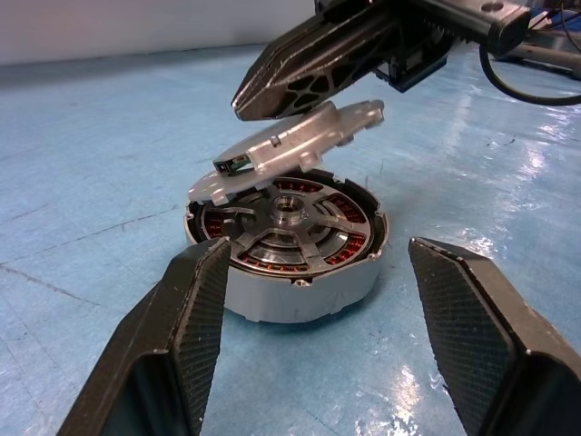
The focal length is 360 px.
Query: How far is the motor housing at (289, 272) from me, looking through this camera? [m]
Result: 0.134 m
Query: What is the true 3D distance from the lid at (291, 146) to the blue table cover at (91, 183)? [m]
Result: 0.170 m
Query: In this picture, how far from the camera is the spoked rotor at (285, 226)? [m]
Result: 0.162 m
